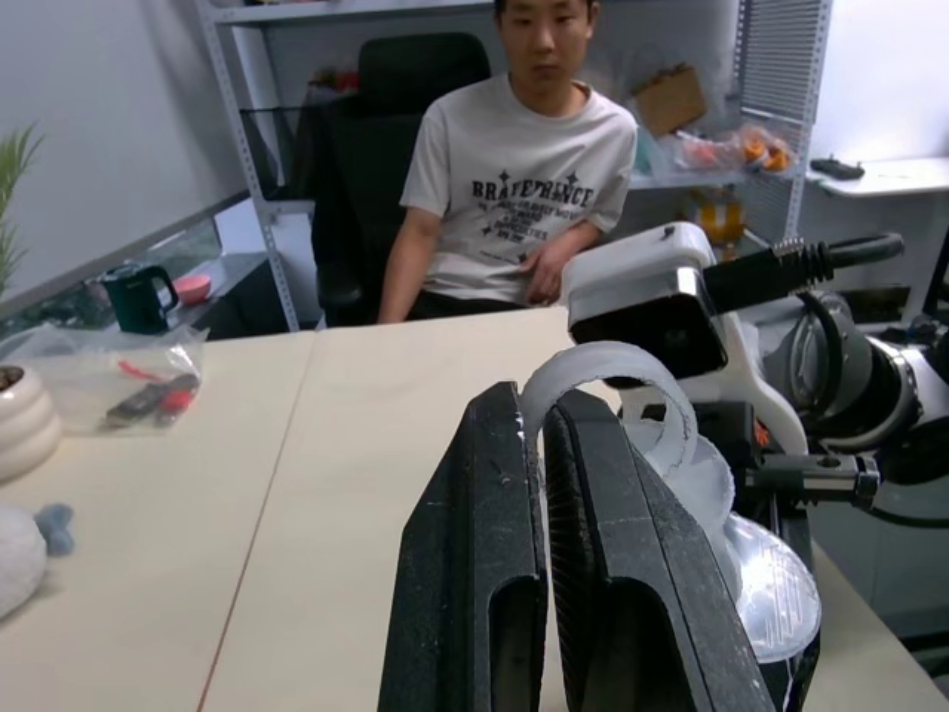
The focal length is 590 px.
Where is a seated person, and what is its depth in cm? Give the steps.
Position in the image: (512, 162)
Edges: (413, 146), (626, 192)
Apparent size = √((626 − 413)² + (192 − 146)²) = 218 px
Real size ≈ 44.3 cm
Depth = focal length × real size / apparent size = 590 × 44.3 / 218 = 119.9 cm
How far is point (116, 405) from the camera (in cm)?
57.2
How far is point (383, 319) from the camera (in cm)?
112.2
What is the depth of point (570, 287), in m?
0.214
